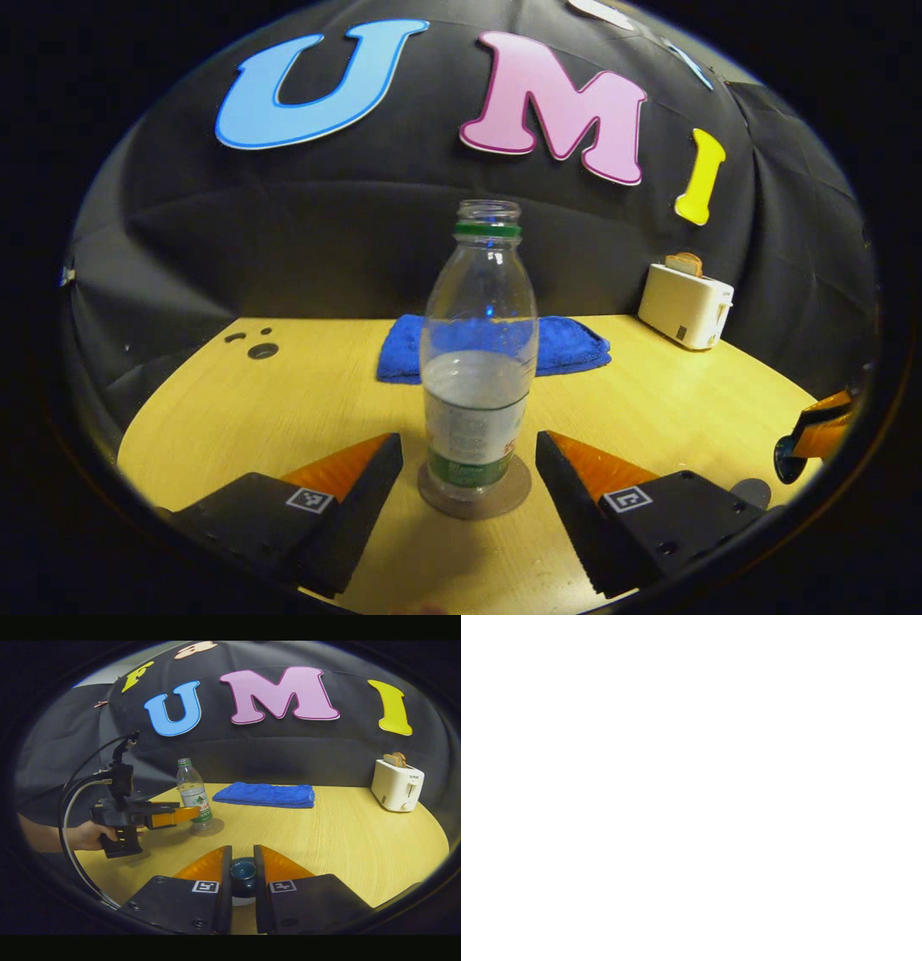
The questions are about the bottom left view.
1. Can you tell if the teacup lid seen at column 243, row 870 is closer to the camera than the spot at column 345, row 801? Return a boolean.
True
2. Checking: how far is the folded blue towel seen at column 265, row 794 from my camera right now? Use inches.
About 19.6in.
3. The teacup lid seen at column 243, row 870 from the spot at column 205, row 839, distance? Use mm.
About 259mm.
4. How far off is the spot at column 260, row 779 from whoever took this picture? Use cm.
About 62.1cm.
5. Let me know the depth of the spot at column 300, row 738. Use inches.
About 17.4in.
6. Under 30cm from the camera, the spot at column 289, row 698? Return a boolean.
False
